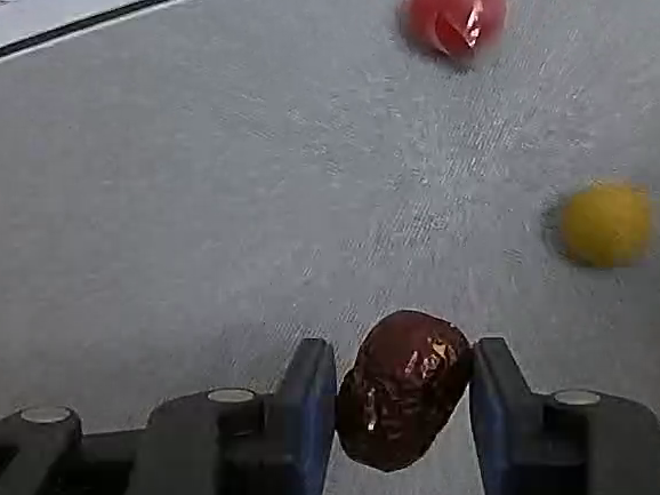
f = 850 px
(1) Would the small yellow fruit go between two walls 0.06 m apart? Return a boolean.
Solution: True
(2) How far does the small yellow fruit at 604,228 sit from the wrinkled dark red date at 415,361?
Solution: 0.129 m
(3) How far back from the lens is the small yellow fruit?
Solution: 0.251 m
(4) how far away is the wrinkled dark red date from the camera in this shot
Solution: 0.136 m
